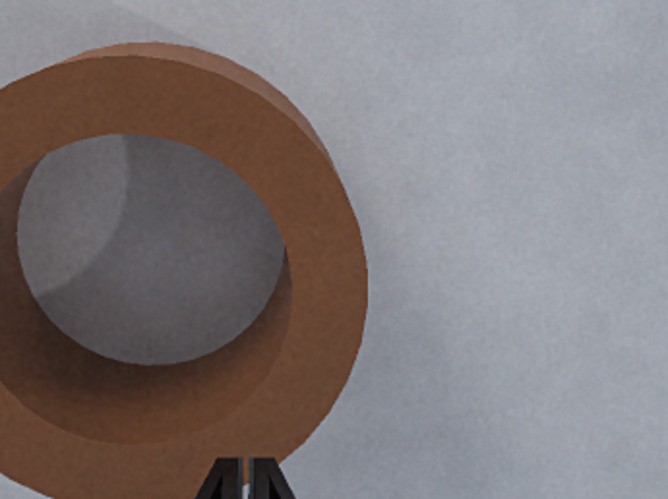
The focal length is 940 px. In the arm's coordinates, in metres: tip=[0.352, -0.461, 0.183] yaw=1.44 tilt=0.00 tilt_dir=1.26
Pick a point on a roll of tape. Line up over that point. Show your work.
Roll of tape: at (74, 391)
Spot straight below the gripper: (248, 241)
Offset right in the picture ≈ -0.045 m
Offset up in the picture ≈ -0.033 m
Picture right, in the arm's axes = (cos(yaw), sin(yaw)) = (cos(1.44), sin(1.44)) = (0.130, 0.991)
Picture up, in the arm's axes = (-sin(yaw), cos(yaw)) = (-0.991, 0.130)
Move = offset right × picture right + offset up × picture up = -0.045 × (0.130, 0.991) + (-0.033) × (-0.991, 0.130) = (0.027, -0.049) m
Target = tip + move = (0.352, -0.461) + (0.027, -0.049) = (0.379, -0.510) m
Distance to move = √(0.027² + (-0.049)²) = 0.056 m
Lined up before the move (within 0.02 m)? 0.056 ≥ 0.02, so no
